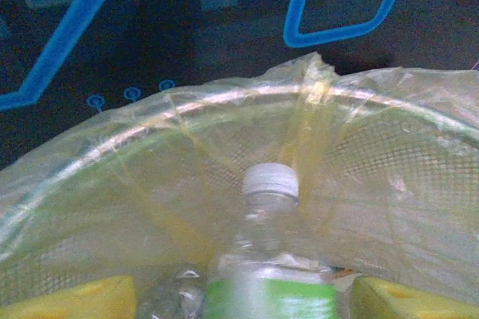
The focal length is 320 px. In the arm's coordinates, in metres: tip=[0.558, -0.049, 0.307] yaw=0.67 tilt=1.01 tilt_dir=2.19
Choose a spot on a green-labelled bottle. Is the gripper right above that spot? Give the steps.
Green-labelled bottle: pixel (271, 299)
Going straight down, the gripper lands at: (237, 302)
Offset right in the image ≈ 0.011 m
Offset up in the image ≈ 0.001 m
Image right, in the arm's axes = (cos(yaw), sin(yaw)) = (cos(0.67), sin(0.67)) = (0.784, 0.621)
Image up, in the arm's axes = (-sin(yaw), cos(yaw)) = (-0.621, 0.784)
Move = offset right × image right + offset up × image up = 0.011 × (0.784, 0.621) + 0.001 × (-0.621, 0.784) = (0.008, 0.008) m
New position = tip + move = (0.558, -0.049) + (0.008, 0.008) = (0.566, -0.041) m
Length of the move = √(0.008² + 0.008²) = 0.011 m
Lined up (within 0.02 m)? 0.011 < 0.02, so yes
